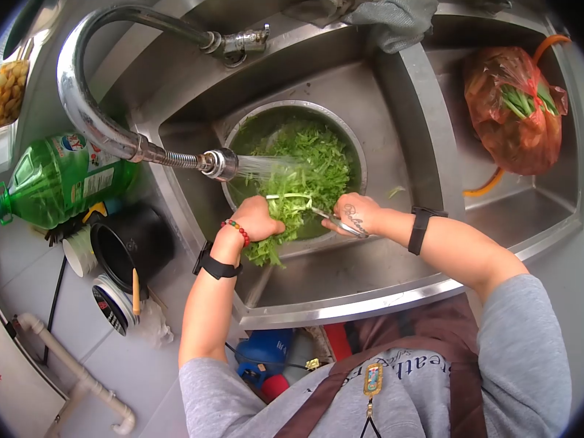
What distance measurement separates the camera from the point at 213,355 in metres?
0.295

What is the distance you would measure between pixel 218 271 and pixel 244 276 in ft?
1.018

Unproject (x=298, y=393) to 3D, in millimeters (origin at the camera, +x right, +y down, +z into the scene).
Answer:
(11, 234, 236)

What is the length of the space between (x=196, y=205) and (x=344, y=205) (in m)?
0.407

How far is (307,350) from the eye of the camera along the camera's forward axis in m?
1.499

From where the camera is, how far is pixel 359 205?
371 millimetres

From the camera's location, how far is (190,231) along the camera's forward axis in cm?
49.6

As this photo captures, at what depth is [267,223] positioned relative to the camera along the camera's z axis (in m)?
0.383

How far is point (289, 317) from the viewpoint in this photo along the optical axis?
21.29 inches

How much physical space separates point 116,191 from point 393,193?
30.83 inches

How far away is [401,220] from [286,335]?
4.006ft

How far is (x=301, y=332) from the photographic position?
156.4 centimetres

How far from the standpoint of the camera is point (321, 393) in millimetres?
219

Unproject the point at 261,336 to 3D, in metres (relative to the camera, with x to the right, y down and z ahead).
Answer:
(-0.177, 0.689, 1.183)

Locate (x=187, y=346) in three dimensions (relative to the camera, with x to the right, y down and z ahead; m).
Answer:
(-0.159, 0.194, 0.277)

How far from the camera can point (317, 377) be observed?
272 mm

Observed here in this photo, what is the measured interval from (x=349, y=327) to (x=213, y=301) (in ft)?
1.483

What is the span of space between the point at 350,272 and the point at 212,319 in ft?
1.263
